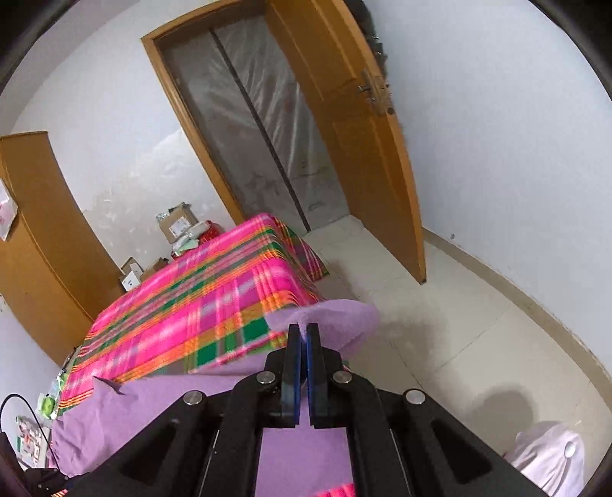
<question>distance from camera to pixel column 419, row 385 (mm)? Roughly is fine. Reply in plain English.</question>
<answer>731 millimetres.</answer>
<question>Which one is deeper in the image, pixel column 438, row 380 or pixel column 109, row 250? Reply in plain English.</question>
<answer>The more distant is pixel column 109, row 250.</answer>
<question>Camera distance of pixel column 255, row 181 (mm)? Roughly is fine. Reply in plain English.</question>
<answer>1649 millimetres from the camera.</answer>
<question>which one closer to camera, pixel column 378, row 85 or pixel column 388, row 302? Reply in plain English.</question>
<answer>Closer: pixel column 378, row 85</answer>
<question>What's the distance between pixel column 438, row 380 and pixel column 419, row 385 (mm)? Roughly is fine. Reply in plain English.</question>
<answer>approx 77 millimetres</answer>
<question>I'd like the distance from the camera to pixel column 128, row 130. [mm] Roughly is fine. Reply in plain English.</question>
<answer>Pixel column 128, row 130 sits about 963 millimetres away.</answer>
